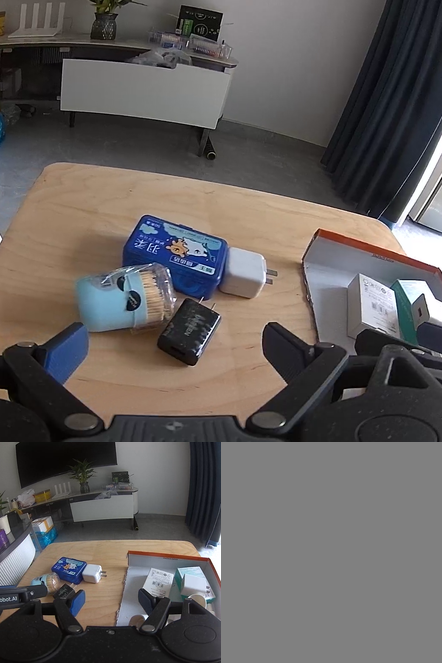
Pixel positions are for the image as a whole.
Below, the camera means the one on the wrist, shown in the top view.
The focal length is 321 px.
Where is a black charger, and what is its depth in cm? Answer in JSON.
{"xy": [189, 331], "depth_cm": 20.9}
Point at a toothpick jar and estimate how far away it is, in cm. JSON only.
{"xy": [124, 301], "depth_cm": 19.6}
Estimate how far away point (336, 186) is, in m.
1.199
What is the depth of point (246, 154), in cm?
126.1
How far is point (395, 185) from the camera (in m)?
0.924
